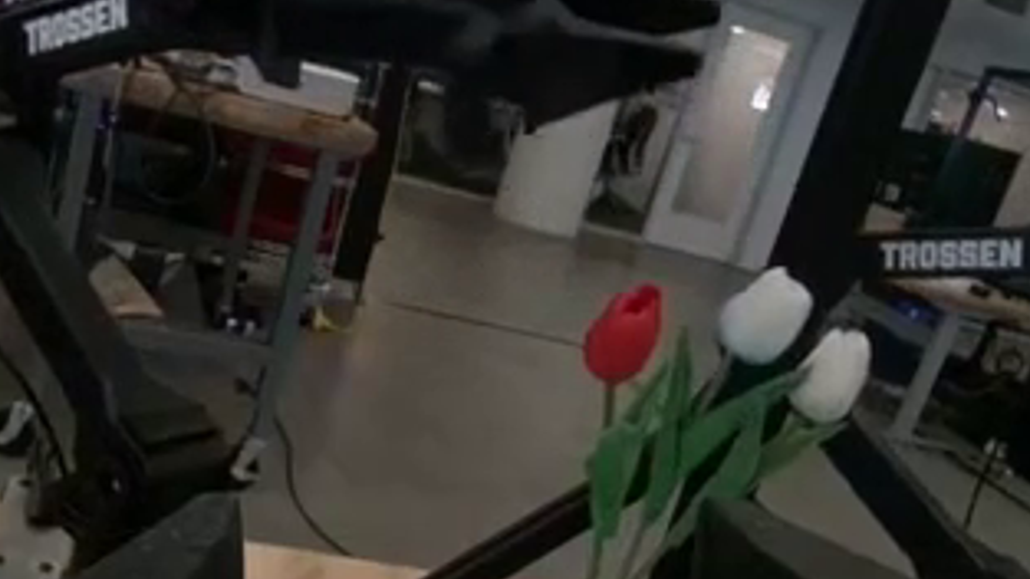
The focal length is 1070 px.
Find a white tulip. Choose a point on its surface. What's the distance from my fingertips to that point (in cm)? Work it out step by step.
Where the fingertips would meet: pixel (484, 554), depth ≈ 11.0 cm
White tulip: pixel (761, 320), depth ≈ 51.9 cm
Forward = object depth − fingertip depth = 51.9 − 11.0 = 40.9 cm
Right of the fingertips ≈ 17.3 cm
Down from the fingertips ≈ -4.2 cm
Straight-line distance = √(forward² + right² + down²) = √(40.9² + 17.3² + (-4.2)²) = 44.6 cm
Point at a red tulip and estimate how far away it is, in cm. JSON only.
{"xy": [630, 324], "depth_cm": 49.0}
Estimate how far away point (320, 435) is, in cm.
338.1
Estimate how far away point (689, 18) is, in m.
0.471
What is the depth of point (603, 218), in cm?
571.2
